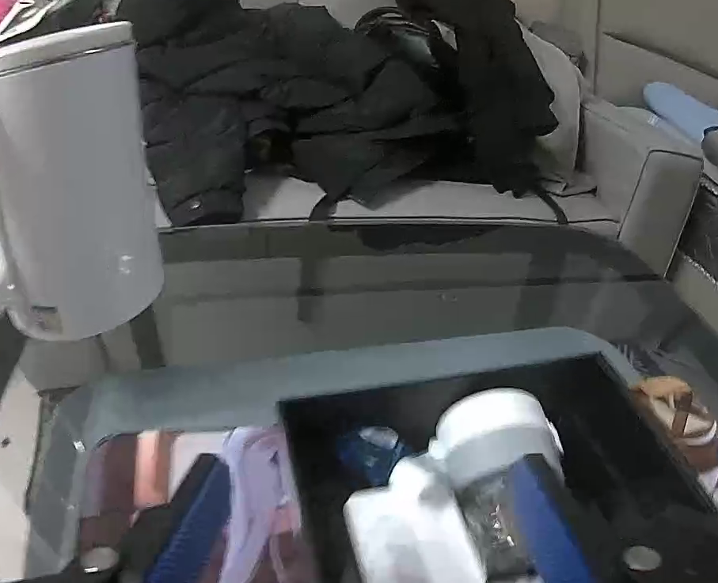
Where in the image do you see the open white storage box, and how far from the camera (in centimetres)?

Open white storage box not visible

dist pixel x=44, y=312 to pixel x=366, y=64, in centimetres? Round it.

68

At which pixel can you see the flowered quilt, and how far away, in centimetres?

No flowered quilt visible

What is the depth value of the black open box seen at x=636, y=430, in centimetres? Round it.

21

